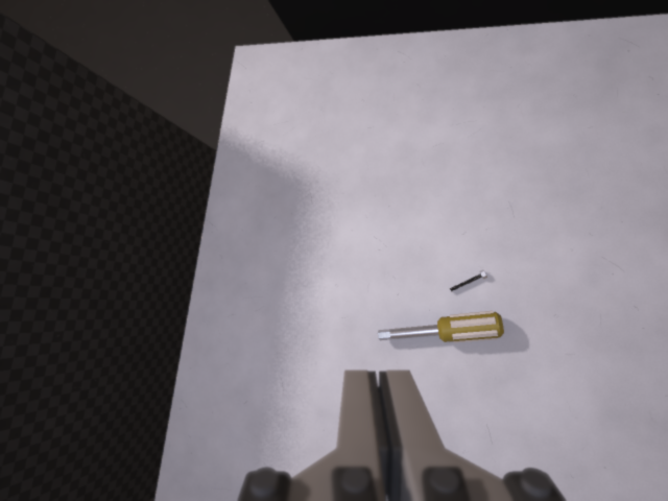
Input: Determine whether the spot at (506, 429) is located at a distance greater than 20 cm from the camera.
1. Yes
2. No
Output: 1
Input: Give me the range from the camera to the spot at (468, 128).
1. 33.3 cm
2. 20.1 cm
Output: 1
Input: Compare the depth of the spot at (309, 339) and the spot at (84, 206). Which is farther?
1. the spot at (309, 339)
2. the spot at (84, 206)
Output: 2
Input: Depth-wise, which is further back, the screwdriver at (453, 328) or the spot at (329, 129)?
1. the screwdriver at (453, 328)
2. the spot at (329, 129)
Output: 2
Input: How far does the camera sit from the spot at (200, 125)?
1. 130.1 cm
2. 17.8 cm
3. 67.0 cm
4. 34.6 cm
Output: 1
